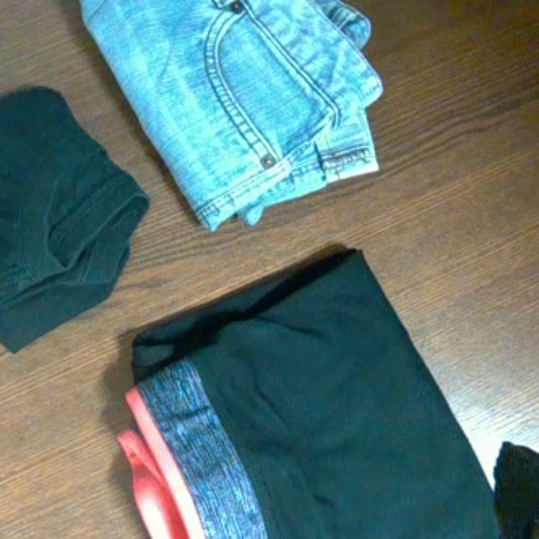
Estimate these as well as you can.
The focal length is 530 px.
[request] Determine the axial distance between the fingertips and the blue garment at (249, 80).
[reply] 30.6 centimetres.
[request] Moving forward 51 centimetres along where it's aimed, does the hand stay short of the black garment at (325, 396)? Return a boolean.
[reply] False
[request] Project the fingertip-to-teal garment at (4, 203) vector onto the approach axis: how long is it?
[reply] 25.8 centimetres.
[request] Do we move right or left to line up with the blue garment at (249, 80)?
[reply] Right.
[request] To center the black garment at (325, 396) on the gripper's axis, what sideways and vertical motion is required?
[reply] Right 7.7 centimetres, down 13.1 centimetres.
